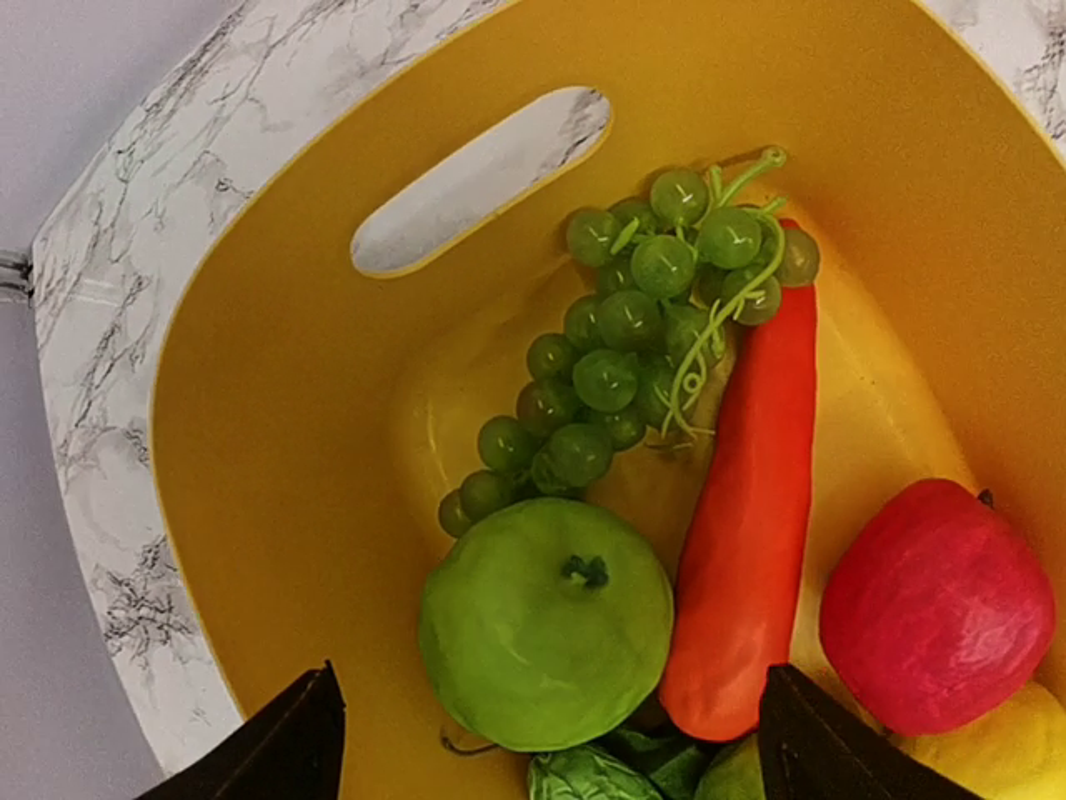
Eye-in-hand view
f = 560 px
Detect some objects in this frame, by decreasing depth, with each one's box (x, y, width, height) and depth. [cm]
- yellow plastic basket: [153, 0, 913, 800], 17.0 cm
- red carrot: [660, 287, 156, 455], 15.3 cm
- green grape bunch: [438, 147, 383, 391], 15.0 cm
- green apple: [418, 498, 255, 254], 13.1 cm
- red apple: [819, 480, 237, 257], 11.3 cm

